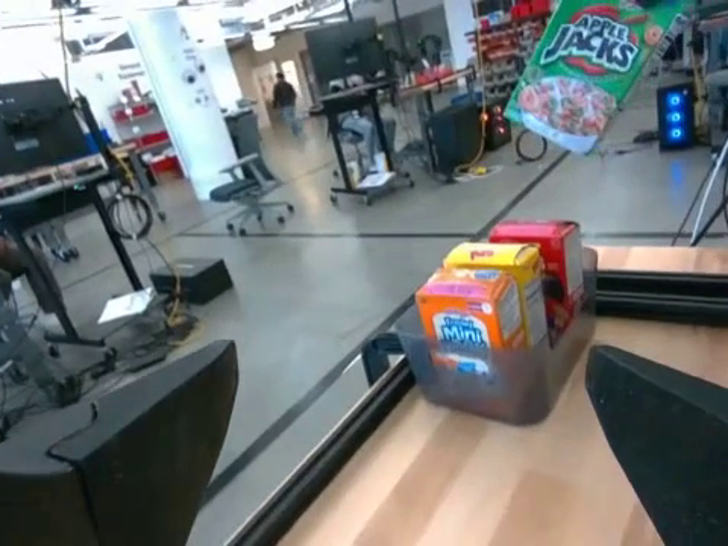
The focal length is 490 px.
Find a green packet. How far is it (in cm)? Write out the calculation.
Location: (605, 35)
Opposite edges: (545, 31), (637, 78)
Size in the image = √((637 - 545)² + (78 - 31)²) = 103 px
Physical size ≈ 7.3 cm
Distance from the camera = focal length × physical size / size in the image = 490 × 7.3 / 103 = 34.7 cm
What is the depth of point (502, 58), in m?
4.860
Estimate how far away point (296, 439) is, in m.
1.809
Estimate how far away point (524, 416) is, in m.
0.405
